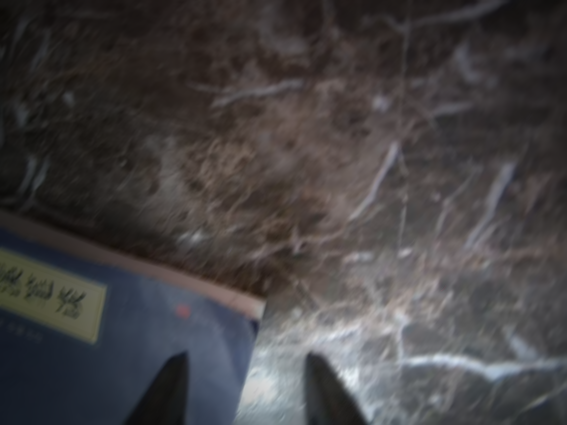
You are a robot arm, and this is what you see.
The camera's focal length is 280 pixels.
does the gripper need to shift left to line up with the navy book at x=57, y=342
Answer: yes
